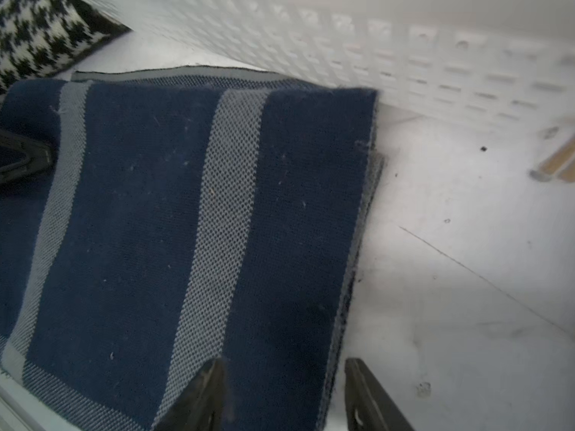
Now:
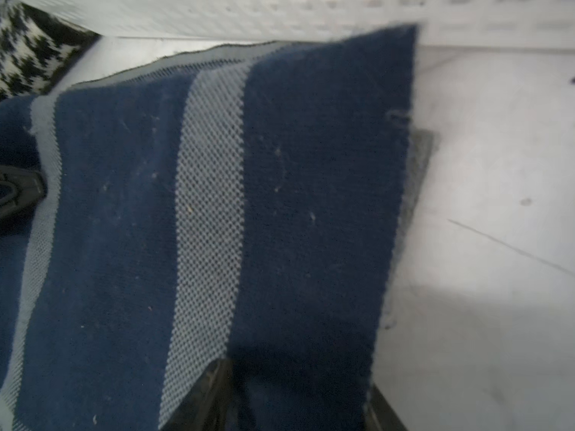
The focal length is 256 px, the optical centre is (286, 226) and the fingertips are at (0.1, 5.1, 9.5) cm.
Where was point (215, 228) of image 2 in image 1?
[230, 207]
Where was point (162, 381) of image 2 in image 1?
[177, 321]
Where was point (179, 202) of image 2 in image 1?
[204, 185]
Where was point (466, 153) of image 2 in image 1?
[415, 184]
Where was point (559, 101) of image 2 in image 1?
[472, 160]
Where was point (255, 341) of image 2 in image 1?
[255, 289]
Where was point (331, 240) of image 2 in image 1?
[316, 220]
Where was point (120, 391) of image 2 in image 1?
[136, 332]
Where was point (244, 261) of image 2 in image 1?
[250, 232]
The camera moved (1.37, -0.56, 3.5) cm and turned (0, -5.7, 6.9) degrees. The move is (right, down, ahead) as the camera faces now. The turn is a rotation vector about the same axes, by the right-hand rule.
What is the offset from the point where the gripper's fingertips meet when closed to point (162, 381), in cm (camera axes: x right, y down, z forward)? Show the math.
Match in image 1: (177, 321)
Lens distortion: small
Corrected for the turn = (177, 321) rotated by (0, 5.7, -6.9) degrees = (217, 328)
Parallax in x = 217 - 162 = 55 px
Pixels from centre = 217 - 286 = -69 px
Depth = (focal length * move right - pixels from centre * move ahead) / parallax = (256 * 1.37 - (-69) * 3.5) / 55 = (350.72 - (-241.5)) / 55 = 592.22 / 55 = 10.8 cm
Right of the camera: about -5.2 cm
Down from the camera: about 6.1 cm
Offset = (right, down, depth) - fingertips = (-5.2, 6.1, 10.8) - (0.1, 5.1, 9.5) = (-5.3, 1.0, 1.3) cm
If I closed now, would that point be between the fingertips? no
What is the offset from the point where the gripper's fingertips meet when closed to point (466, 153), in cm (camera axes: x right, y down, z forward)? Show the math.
Match in image 1: (415, 184)
Lens distortion: small
Corrected for the turn = (415, 184) rotated by (0, 5.7, -6.9) degrees = (442, 164)
Parallax in x = 442 - 466 = -24 px
Pixels from centre = 442 - 286 = 156 px
Depth = (focal length * move right - pixels from centre * move ahead) / parallax = (256 * 1.37 - 156 * 3.5) / (-24) = (350.72 - 546) / (-24) = -195.28 / (-24) = 8.1 cm
Right of the camera = (x - centre x) * depth / focal length = (466 - 286) * 8.1 / 256 = 5.7 cm
Down from the camera = (y - centre y) * depth / focal length = (153 - 226) * 8.1 / 256 = -2.3 cm
Offset = (right, down, depth) - fingertips = (5.7, -2.3, 8.1) - (0.1, 5.1, 9.5) = (5.6, -7.4, -1.4) cm
If I closed now, would that point be between the fingertips? no
